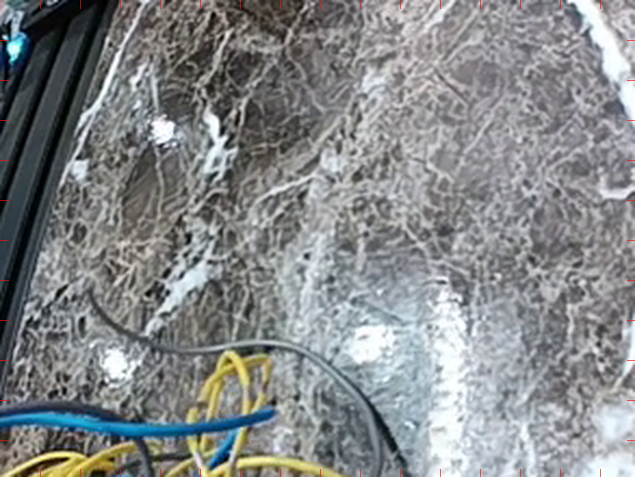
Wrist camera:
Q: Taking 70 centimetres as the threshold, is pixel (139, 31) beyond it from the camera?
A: no
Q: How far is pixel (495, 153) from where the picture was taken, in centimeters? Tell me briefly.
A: The z-distance from the camera to pixel (495, 153) is 16.0 centimetres.
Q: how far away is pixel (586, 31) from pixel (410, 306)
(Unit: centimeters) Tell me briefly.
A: Pixel (410, 306) and pixel (586, 31) are 7.5 centimetres apart.
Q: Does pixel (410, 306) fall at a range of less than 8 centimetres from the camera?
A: no
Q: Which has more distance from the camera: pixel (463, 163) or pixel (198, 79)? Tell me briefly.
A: Comparing pixel (463, 163) and pixel (198, 79), the more distant object is pixel (198, 79).
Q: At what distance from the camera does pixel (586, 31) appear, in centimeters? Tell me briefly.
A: The camera is separated from pixel (586, 31) by 15.9 centimetres.
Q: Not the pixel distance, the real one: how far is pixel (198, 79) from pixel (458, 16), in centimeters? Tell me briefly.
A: The segment joining pixel (198, 79) and pixel (458, 16) has a length of 9.7 centimetres.
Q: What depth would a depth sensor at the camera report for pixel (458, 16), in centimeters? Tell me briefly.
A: Looking through the camera, pixel (458, 16) is about 18.6 centimetres away.
